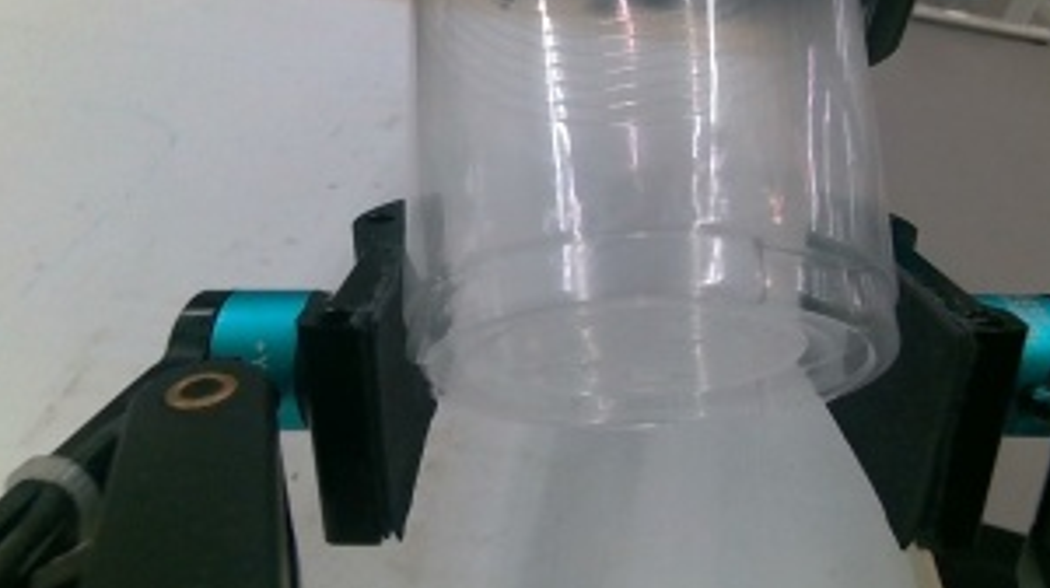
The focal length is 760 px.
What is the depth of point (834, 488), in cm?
24.2
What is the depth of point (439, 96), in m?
0.088
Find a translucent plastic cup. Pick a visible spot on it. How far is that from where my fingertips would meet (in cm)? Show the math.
Where the fingertips would meet: at (621, 299), depth: about 11.4 cm
Translucent plastic cup: at (652, 281), depth: about 7.6 cm
Ahead = object depth - fingertip depth = 7.6 - 11.4 = -3.8 cm
Right of the fingertips: about 0.0 cm
Down from the fingertips: about -0.4 cm
Straight-line distance = sqrt(ahead^2 + right^2 + down^2) = sqrt((-3.8)^2 + 0.0^2 + (-0.4)^2) = 3.8 cm
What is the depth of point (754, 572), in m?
0.216
